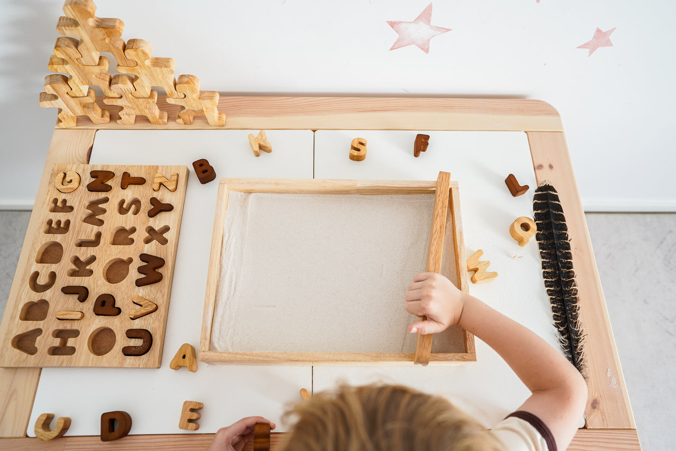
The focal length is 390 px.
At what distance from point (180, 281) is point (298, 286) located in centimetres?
22

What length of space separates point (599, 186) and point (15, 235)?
2.06 meters

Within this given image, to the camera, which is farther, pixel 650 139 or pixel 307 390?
pixel 650 139

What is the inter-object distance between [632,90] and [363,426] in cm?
101

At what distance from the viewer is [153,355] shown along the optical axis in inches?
25.5

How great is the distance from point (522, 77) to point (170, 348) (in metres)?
0.91

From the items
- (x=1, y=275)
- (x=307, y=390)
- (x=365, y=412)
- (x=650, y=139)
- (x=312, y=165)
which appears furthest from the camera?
(x=1, y=275)

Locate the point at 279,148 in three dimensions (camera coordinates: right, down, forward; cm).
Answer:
(-12, -16, 82)

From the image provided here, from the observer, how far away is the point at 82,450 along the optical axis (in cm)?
61

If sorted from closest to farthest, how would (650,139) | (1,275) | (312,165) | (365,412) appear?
(365,412) → (312,165) → (650,139) → (1,275)

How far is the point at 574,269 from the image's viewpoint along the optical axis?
0.74 metres

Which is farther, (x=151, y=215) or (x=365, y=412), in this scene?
(x=151, y=215)

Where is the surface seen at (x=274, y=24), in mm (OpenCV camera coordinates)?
(-124, -393, 762)

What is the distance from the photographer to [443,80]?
0.89 meters

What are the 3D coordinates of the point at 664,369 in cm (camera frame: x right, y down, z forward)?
(105, 46, 126)

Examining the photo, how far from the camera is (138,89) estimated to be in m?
0.74

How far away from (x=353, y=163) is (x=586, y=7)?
0.53 meters

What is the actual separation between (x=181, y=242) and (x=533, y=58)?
32.4 inches

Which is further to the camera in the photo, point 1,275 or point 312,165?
point 1,275

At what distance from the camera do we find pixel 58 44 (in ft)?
2.16

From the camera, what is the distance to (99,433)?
0.62 m

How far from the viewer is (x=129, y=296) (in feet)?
2.26

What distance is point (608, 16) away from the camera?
76cm
